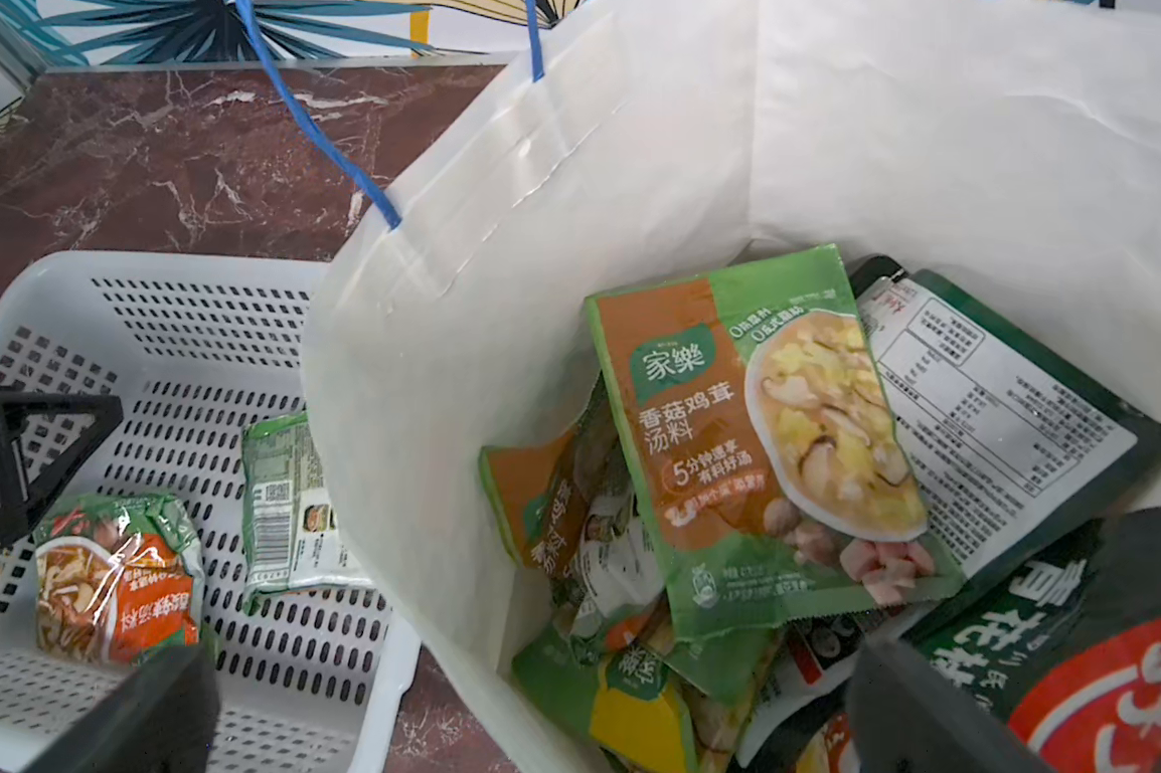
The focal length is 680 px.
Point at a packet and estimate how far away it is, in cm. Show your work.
Location: (781, 508)
Opposite edges: (635, 482), (889, 413)
Span in the image = √((889 − 635)² + (482 − 413)²) = 263 px
Actual span ≈ 11.6 cm
Distance from the camera = focal length × actual span / span in the image = 680 × 11.6 / 263 = 30.0 cm
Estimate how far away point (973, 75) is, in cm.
24.9
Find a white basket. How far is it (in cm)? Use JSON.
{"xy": [177, 332], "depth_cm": 50.5}
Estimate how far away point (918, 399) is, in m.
0.30
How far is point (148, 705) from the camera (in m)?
0.08
